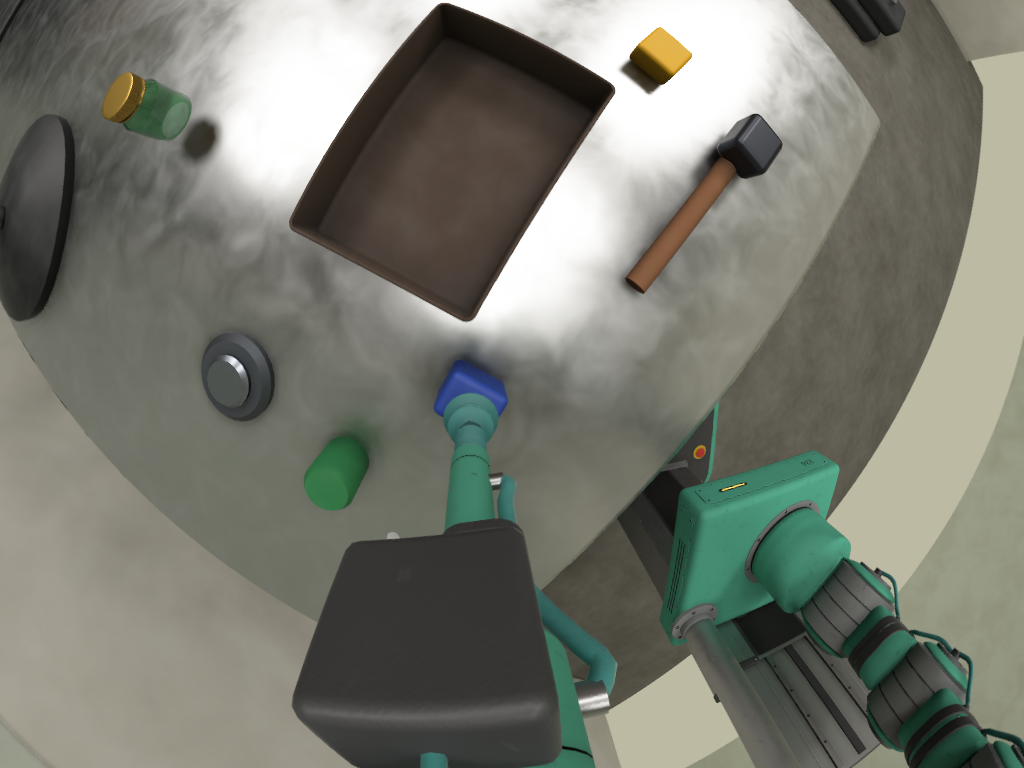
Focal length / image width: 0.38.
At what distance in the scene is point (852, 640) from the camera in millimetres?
272

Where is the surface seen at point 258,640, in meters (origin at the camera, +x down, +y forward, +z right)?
(0.903, 0.946, -0.893)

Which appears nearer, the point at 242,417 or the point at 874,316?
the point at 242,417

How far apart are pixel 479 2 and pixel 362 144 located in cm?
18.9

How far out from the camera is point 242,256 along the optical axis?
0.29m

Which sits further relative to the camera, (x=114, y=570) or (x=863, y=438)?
(x=863, y=438)

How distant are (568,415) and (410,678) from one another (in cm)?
33.3

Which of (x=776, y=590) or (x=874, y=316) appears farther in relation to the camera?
(x=874, y=316)

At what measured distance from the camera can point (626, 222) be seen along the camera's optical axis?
1.034 ft

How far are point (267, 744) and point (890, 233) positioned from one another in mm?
3410

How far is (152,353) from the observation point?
0.30 meters

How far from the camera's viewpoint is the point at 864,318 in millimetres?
1360

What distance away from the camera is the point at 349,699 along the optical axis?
3.0 cm

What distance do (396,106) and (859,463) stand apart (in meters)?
2.66

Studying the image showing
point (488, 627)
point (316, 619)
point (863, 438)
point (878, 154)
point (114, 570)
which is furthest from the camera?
point (863, 438)

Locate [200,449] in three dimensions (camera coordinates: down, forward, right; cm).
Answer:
(7.4, 33.4, -35.1)

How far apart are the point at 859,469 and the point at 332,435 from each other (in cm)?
265.4

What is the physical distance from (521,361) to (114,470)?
173.8 cm

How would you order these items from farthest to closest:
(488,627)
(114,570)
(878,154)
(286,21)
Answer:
(878,154), (114,570), (286,21), (488,627)

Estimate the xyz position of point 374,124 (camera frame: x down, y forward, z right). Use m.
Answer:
(-0.216, 0.258, -0.114)

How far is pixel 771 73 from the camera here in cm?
27.2

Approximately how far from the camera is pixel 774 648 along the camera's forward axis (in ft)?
1.50

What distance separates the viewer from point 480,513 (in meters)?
0.12
